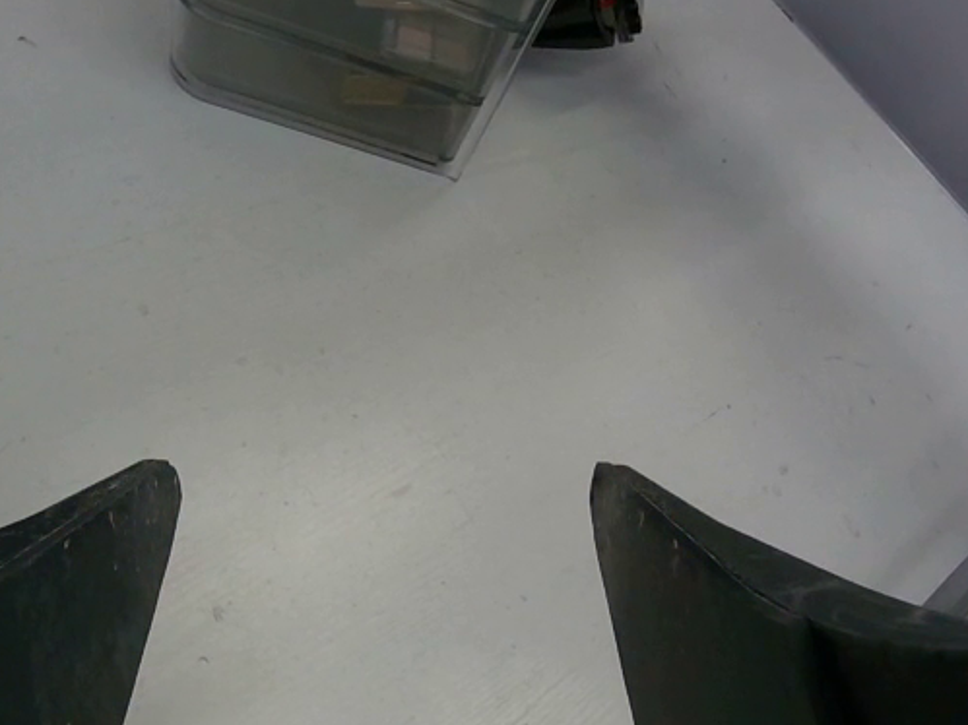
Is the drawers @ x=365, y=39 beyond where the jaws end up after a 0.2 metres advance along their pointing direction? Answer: yes
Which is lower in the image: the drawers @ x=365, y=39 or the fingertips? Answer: the fingertips
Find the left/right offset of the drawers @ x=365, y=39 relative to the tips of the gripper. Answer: left: 19 millimetres
